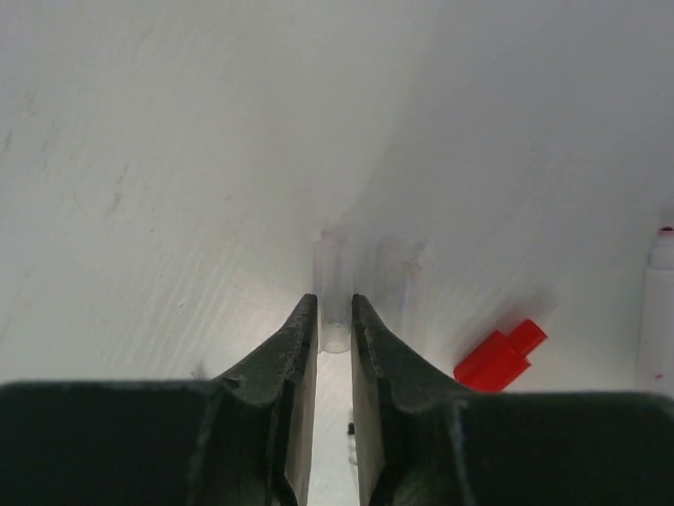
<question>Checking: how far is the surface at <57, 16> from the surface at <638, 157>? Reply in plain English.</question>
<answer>A string stretched from the surface at <57, 16> to the surface at <638, 157> would measure 19.6 centimetres.</answer>
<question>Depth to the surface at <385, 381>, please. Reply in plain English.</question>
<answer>The camera is separated from the surface at <385, 381> by 7.4 centimetres.</answer>
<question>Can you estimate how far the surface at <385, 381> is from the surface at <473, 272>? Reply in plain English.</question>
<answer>As the crow flies, the surface at <473, 272> to the surface at <385, 381> is 7.9 centimetres.</answer>
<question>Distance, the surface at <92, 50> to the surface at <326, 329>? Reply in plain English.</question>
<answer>From the surface at <92, 50> to the surface at <326, 329> it is 12.8 centimetres.</answer>
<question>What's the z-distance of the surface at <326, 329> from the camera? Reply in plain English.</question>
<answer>From where the picture was taken, the surface at <326, 329> is about 15.3 centimetres away.</answer>
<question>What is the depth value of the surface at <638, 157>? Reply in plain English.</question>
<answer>The range from the camera to the surface at <638, 157> is 12.6 centimetres.</answer>
